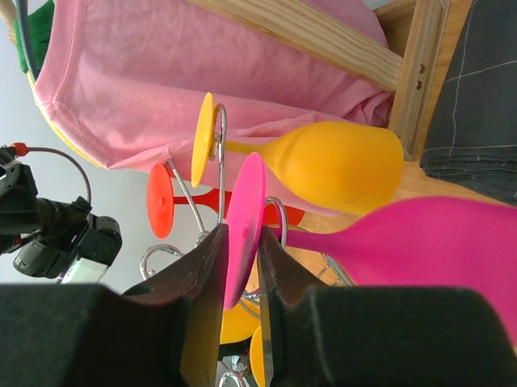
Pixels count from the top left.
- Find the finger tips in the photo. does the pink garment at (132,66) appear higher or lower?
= Higher
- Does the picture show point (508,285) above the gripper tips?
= No
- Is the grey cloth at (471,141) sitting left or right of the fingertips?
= right
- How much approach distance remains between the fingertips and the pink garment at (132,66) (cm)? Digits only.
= 21.2
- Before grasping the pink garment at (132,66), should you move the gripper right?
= No
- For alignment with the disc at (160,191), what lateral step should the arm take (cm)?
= left 9.1
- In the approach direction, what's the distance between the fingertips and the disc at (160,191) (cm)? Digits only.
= 12.5
